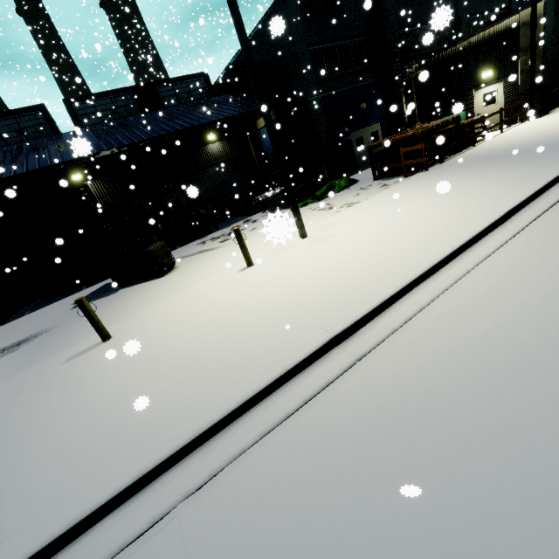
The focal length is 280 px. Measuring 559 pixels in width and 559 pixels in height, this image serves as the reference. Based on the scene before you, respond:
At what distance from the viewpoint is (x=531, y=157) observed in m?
8.77

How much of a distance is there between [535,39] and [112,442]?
72.2 feet

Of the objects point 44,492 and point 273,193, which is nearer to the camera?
point 44,492

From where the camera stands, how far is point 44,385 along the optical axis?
561 cm

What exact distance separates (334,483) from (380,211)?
25.9 feet

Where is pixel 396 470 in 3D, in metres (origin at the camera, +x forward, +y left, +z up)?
(2.47, -1.04, -1.69)

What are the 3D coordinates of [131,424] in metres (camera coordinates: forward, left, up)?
(3.73, 1.98, -1.93)

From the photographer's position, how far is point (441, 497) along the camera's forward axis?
2205mm

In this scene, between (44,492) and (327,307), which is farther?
(327,307)

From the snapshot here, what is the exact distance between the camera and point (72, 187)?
10.6m

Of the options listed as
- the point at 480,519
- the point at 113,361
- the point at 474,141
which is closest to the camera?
the point at 480,519

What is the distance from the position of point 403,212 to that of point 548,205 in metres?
2.99

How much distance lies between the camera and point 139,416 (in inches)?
151

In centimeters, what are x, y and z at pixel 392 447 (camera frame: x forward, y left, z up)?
(266, -108, -160)

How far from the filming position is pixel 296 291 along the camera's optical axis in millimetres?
5691

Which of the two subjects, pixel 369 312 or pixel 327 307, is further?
pixel 327 307

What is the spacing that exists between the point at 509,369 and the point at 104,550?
173 inches

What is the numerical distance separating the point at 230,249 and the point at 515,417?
10.2 m

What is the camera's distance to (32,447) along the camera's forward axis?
13.0 feet

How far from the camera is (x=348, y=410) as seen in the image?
3.17 m

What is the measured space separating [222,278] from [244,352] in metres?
4.01

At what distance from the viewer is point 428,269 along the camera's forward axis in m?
4.85

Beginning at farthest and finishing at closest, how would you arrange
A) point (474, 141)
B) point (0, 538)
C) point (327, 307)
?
point (474, 141) → point (327, 307) → point (0, 538)
